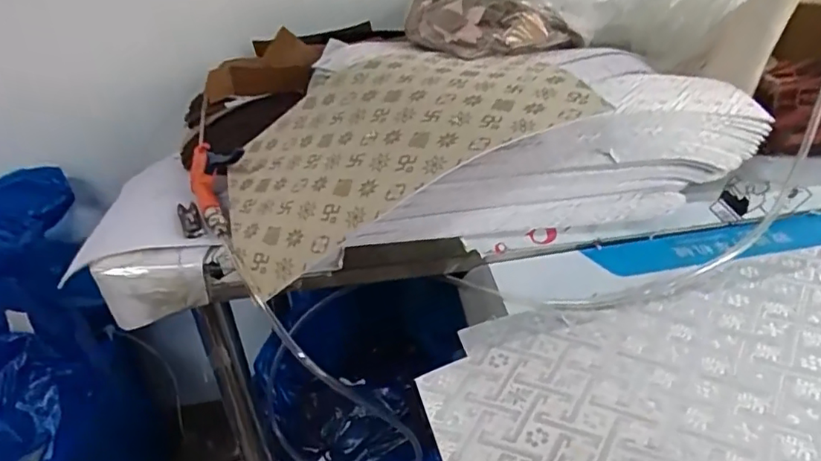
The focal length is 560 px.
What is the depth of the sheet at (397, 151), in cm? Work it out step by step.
Edges: (238, 268), (578, 78)
True size ≈ 44.9 cm
Size in the image = √((578 − 238)² + (268 − 78)²) = 389 px
Distance from the camera = focal length × true size ÷ size in the image = 560 × 44.9 ÷ 389 = 64.6 cm
